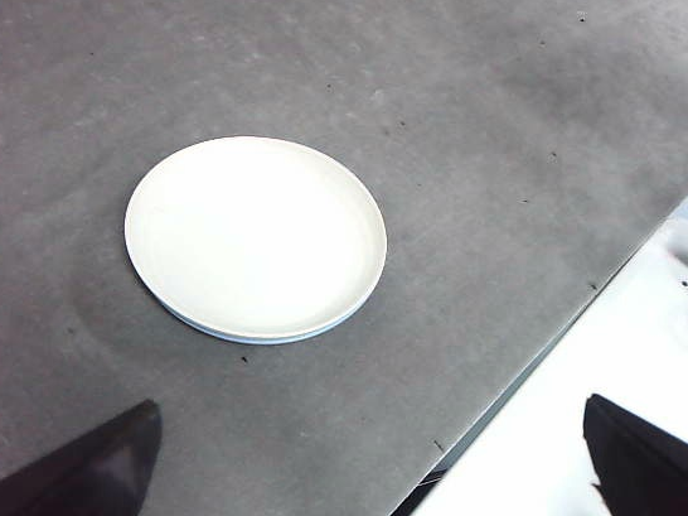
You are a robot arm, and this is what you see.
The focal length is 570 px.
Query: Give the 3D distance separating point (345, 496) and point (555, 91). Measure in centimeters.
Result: 50.9
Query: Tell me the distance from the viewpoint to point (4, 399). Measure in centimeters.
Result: 39.2
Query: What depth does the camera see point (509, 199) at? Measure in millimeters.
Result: 557
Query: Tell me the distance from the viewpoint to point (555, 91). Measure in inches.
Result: 25.9
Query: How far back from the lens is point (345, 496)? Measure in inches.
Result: 15.3
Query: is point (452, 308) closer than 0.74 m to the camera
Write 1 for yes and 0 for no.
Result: 1
